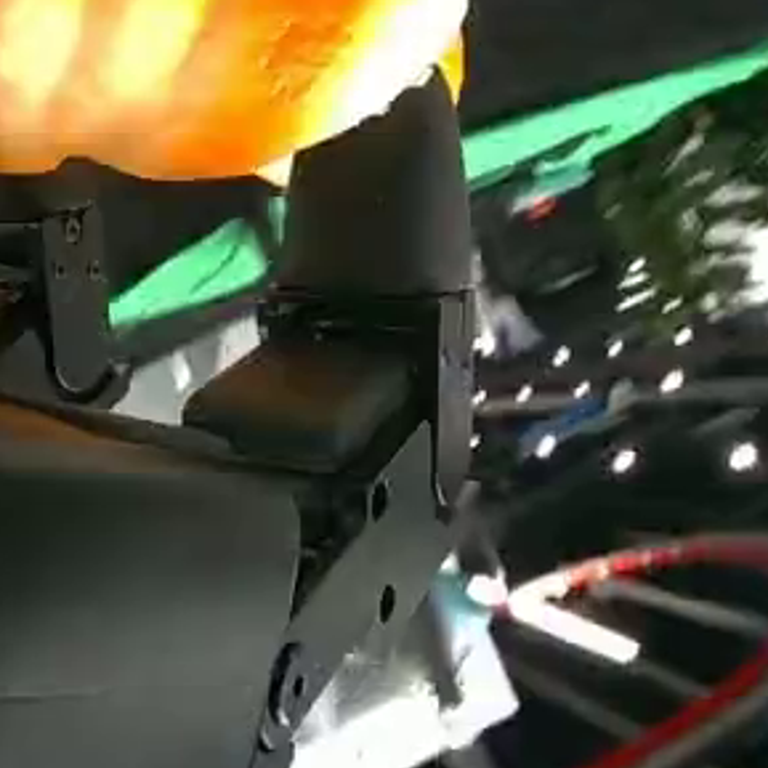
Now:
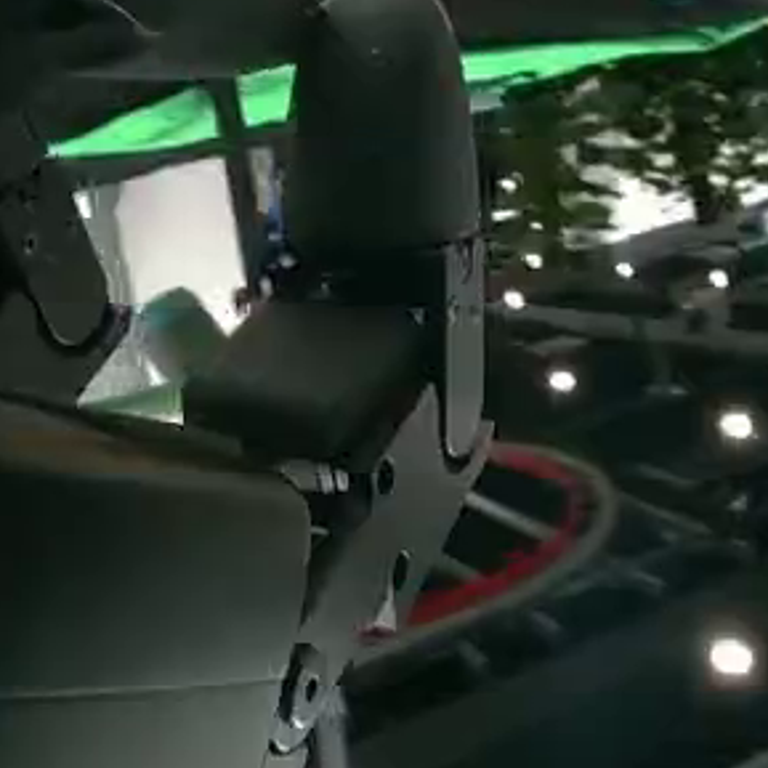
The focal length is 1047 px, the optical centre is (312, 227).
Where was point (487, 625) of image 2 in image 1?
[729, 743]
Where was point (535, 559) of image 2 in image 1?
[764, 659]
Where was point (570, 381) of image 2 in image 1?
[751, 456]
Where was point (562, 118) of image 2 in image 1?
[672, 185]
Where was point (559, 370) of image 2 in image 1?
[737, 447]
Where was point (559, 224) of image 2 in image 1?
[696, 295]
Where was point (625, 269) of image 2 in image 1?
out of view
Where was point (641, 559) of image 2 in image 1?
out of view
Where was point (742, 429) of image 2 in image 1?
out of view
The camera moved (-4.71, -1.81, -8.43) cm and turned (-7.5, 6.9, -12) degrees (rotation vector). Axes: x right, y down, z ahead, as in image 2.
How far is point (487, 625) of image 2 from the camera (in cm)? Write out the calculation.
In image 1: (729, 743)
Lens distortion: too large to triangulate
Depth by eye ≈ 366.2 cm
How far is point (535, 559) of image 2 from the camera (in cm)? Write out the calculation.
In image 1: (764, 659)
Lens distortion: small
Without the rotation = (764, 659) rotated by (7.5, -6.9, 12) degrees = (529, 558)
Disparity in x = 529 − 535 = -6 px, too small to triangulate
Depth by eye ≈ 382.2 cm
